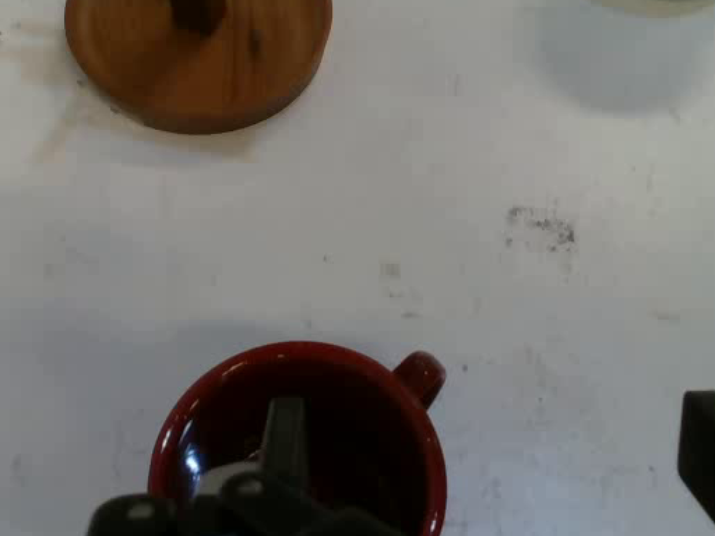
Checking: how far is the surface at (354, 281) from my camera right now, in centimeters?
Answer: around 42 centimeters
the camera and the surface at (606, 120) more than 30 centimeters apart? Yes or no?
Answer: yes
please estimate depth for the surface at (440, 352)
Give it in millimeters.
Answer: around 398 millimeters
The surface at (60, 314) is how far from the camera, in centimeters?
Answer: around 40 centimeters
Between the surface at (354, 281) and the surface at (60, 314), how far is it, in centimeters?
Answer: around 14 centimeters
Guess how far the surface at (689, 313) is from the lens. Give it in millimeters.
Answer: around 409 millimeters
